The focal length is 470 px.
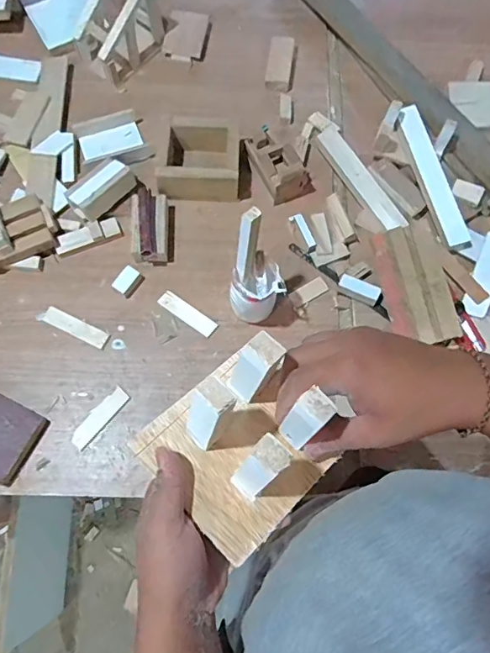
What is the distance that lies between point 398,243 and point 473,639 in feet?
1.780

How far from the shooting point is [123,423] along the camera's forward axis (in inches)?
24.18

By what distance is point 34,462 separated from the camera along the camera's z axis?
59.2cm

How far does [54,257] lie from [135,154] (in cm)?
19.9

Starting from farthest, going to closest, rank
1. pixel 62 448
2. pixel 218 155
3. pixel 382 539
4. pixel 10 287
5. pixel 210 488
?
pixel 218 155
pixel 10 287
pixel 62 448
pixel 210 488
pixel 382 539

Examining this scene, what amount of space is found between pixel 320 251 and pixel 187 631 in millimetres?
527

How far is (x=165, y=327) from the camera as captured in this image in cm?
65.8

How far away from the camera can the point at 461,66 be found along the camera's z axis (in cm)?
85.6

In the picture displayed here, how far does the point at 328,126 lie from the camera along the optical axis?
76.8 cm

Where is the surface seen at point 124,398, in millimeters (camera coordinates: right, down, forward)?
(-162, 98, 625)

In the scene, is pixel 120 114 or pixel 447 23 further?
pixel 447 23

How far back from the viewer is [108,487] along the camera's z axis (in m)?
0.590

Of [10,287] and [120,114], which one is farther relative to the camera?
[120,114]

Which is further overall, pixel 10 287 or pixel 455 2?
pixel 455 2

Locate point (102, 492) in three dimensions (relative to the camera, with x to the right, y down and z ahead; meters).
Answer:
(-0.183, 0.212, 0.588)

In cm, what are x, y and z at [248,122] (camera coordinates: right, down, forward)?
(0.5, -32.9, 78.3)

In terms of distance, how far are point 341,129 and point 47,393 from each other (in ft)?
1.966

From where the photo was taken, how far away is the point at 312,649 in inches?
10.01

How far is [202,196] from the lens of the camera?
2.347 feet

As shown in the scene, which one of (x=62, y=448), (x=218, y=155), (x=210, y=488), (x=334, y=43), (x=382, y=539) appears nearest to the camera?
(x=382, y=539)

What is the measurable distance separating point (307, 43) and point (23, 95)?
486mm

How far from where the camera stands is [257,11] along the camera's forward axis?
0.869m

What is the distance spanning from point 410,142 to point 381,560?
64.4cm
